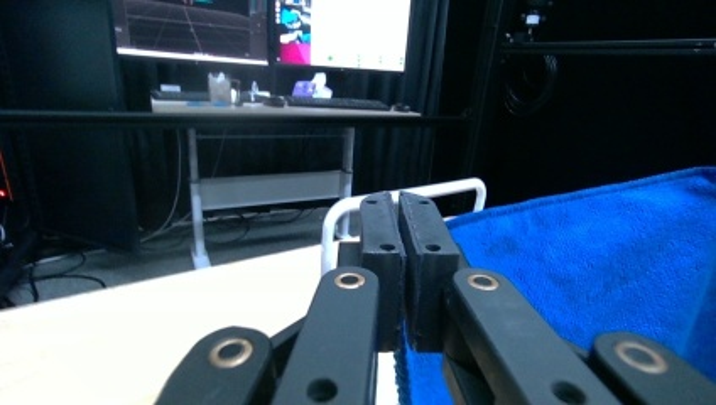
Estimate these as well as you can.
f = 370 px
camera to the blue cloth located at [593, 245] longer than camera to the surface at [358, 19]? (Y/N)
N
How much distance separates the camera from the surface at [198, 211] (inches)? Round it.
63 inches
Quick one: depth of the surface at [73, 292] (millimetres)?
1403 millimetres
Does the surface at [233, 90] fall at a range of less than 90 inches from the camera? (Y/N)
Y
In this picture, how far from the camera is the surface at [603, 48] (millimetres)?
1091 millimetres
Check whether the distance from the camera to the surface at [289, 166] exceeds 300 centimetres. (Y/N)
N
